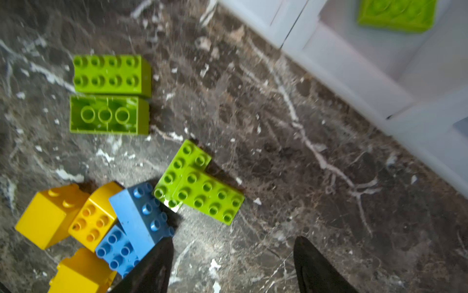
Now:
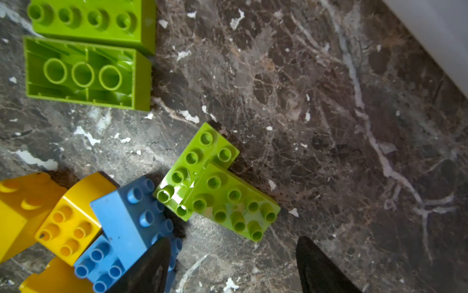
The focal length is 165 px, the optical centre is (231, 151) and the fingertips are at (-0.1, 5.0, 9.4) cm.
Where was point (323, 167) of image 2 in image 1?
[275, 165]
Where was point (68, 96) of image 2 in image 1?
[95, 129]
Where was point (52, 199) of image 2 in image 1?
[81, 201]
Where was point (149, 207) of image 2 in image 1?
[148, 201]
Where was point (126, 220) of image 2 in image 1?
[133, 209]
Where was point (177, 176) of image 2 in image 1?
[168, 178]
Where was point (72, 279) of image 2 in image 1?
[94, 260]
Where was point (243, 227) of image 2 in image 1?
[215, 212]
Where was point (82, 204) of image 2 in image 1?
[102, 203]
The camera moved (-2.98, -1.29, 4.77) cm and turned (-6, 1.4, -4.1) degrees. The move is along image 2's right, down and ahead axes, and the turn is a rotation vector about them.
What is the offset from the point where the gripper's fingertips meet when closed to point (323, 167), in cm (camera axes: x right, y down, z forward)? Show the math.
In image 1: (275, 165)
Lens distortion: small
Without the rotation = (275, 165) rotated by (6, -1.4, 4.1) degrees = (270, 151)
Shift in x = 270 - 323 = -53 px
Pixels from centre = 270 - 231 = 39 px
Depth = (focal length × move right - pixels from centre × move ahead) / shift = (165 × (-2.98) - 39 × 4.77) / (-53) = (-491.7 - 186.03) / (-53) = -677.73 / (-53) = 12.8 cm
Right of the camera = (x - centre x) × depth / focal length = (323 - 231) × 12.8 / 165 = 7.1 cm
Down from the camera = (y - centre y) × depth / focal length = (167 - 151) × 12.8 / 165 = 1.2 cm
Offset = (right, down, depth) - fingertips = (7.1, 1.2, 12.8) - (-0.1, 5.0, 9.4) = (7.2, -3.8, 3.4) cm
Between the fingers? no
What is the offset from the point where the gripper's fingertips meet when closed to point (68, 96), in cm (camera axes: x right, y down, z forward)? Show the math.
In image 1: (95, 129)
Lens distortion: small
Without the rotation = (95, 129) rotated by (6, -1.4, 4.1) degrees = (87, 100)
Shift in x = 87 - 68 = 19 px
Pixels from centre = 87 - 231 = -144 px
Depth = (focal length × move right - pixels from centre × move ahead) / shift = (165 × (-2.98) - (-144) × 4.77) / 19 = (-491.7 - (-686.88)) / 19 = 195.18 / 19 = 10.3 cm
Right of the camera ≈ -10.2 cm
Down from the camera ≈ -3.2 cm
Offset = (right, down, depth) - fingertips = (-10.2, -3.2, 10.3) - (-0.1, 5.0, 9.4) = (-10.1, -8.2, 0.9) cm
Between the fingers? no
